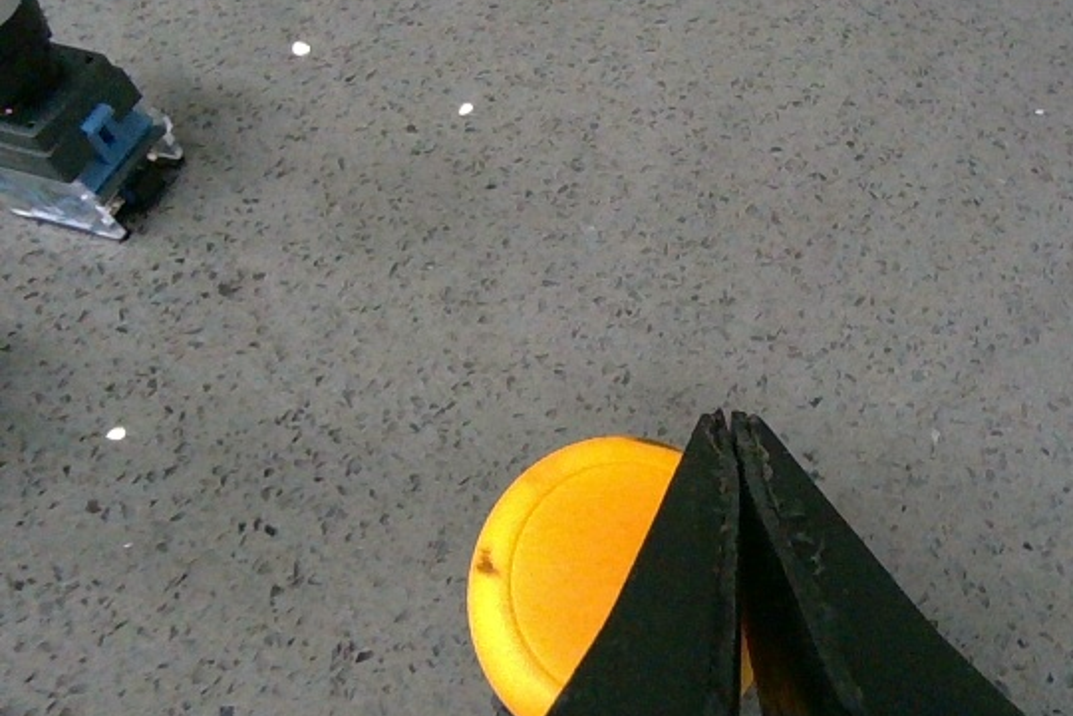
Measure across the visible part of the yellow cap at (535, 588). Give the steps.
Actual size ≈ 2.8 cm
Opposite edges: (490, 680), (611, 438)
Size in pixels = √((611 - 490)² + (680 - 438)²) = 271 px
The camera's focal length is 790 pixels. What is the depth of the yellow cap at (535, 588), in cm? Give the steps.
Distance from the camera = focal length · actual size / size in pixels = 790 · 2.8 / 271 = 8.2 cm
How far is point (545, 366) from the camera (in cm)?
17.2
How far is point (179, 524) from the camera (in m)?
0.15
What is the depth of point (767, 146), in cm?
20.8
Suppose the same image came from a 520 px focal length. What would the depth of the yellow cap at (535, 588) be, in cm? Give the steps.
Distance from the camera = focal length · actual size / size in pixels = 520 · 2.8 / 271 = 5.4 cm
